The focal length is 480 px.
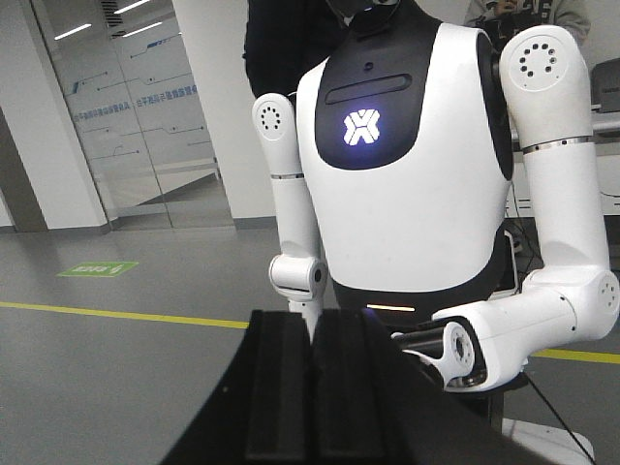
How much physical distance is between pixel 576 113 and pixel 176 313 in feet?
8.855

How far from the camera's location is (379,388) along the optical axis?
0.285 ft

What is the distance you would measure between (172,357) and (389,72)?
212.9cm

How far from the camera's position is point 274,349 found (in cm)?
9.7

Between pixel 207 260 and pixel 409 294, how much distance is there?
3243 millimetres

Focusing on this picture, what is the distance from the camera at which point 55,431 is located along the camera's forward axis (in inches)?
80.40

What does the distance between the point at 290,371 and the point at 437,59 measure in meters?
0.613

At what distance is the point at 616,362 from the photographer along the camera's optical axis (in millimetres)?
1626

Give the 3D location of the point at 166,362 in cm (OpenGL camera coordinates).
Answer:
(-70.4, -72.8, -238.3)

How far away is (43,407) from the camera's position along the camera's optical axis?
2244 millimetres

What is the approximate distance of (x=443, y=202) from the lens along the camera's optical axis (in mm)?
633

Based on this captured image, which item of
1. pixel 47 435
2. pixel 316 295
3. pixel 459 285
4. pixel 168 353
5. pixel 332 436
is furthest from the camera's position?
pixel 168 353

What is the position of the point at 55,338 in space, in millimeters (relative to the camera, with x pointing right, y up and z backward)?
(-1543, -751, -2955)

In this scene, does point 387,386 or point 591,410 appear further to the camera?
point 591,410

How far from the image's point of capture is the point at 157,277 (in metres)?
3.638

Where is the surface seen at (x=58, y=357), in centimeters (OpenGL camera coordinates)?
(-139.5, -79.6, -270.4)

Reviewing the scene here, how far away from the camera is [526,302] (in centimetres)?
54.9

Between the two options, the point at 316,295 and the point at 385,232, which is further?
the point at 316,295

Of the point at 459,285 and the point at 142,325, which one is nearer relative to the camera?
the point at 459,285

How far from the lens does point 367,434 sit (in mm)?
78

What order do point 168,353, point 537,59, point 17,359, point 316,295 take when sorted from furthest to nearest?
1. point 17,359
2. point 168,353
3. point 316,295
4. point 537,59

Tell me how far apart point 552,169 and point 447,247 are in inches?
6.38

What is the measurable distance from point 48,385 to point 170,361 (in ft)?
2.067
